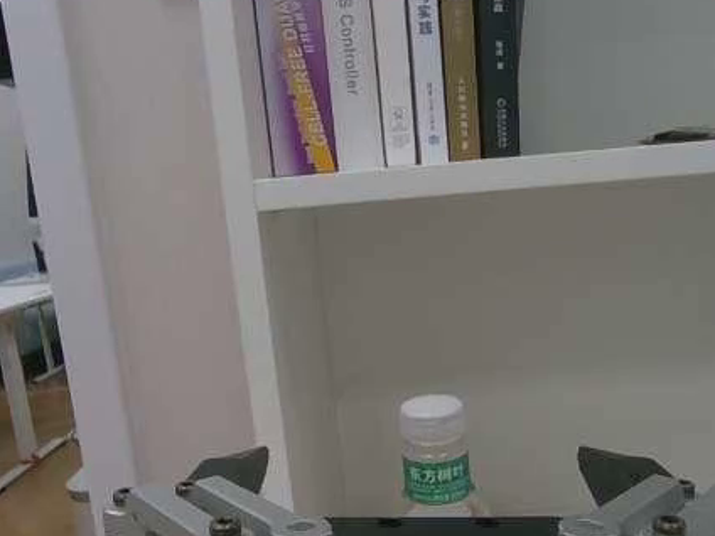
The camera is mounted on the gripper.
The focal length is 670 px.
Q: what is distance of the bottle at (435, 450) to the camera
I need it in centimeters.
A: Roughly 38.5cm.
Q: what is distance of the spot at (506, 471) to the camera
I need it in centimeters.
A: Close to 64.5cm.
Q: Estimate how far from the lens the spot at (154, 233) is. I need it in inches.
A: The camera is 25.5in from the spot at (154, 233).
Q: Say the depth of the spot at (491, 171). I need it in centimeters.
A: About 37.5cm from the camera.
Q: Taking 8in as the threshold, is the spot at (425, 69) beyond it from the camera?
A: yep
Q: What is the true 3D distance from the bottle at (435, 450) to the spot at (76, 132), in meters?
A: 0.455m or so.
